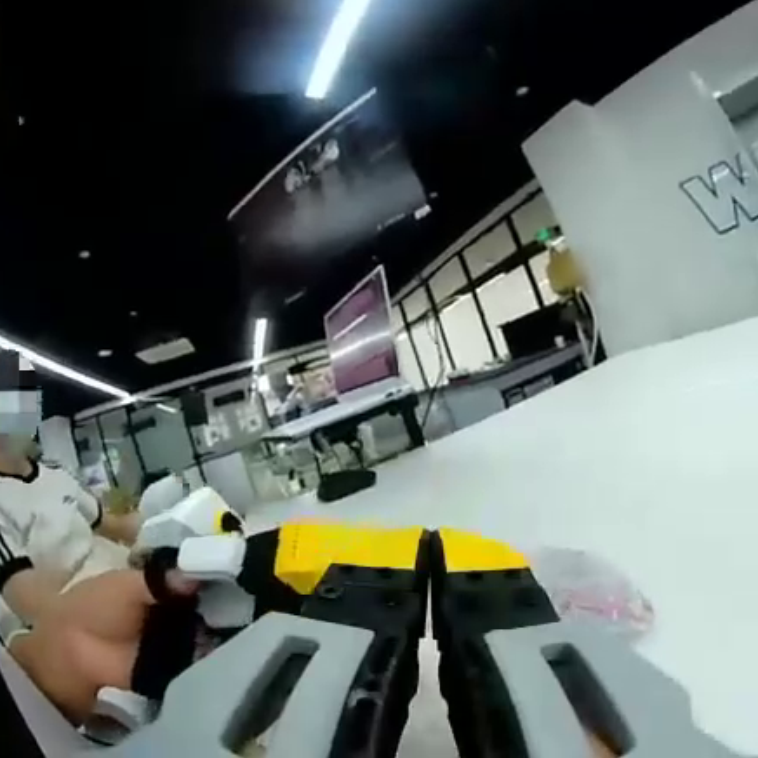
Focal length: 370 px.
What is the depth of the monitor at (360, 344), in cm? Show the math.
Real span ≈ 22.5 cm
Endpoints: (353, 288), (366, 384)
Apparent span = √((366 − 353)² + (384 − 288)²) = 97 px
Distance = focal length × real span ÷ apparent span = 370 × 22.5 ÷ 97 = 85.8 cm
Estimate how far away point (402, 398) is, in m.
0.725
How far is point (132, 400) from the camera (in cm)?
441.2
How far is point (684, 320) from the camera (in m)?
2.359
